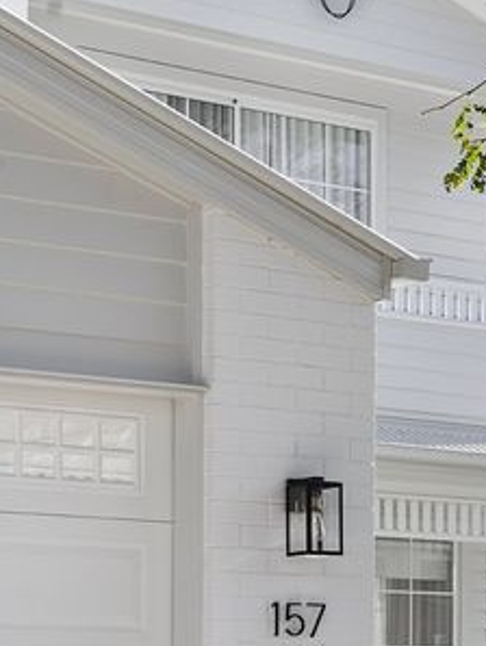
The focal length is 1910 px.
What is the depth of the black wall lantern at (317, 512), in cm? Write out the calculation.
Endpoints: (313, 476), (313, 557)
True size ≈ 34.5 cm
Apparent size = 557 - 476 = 81 px
Distance from the camera = focal length · true size / apparent size = 1910 · 34.5 / 81 = 813.5 cm
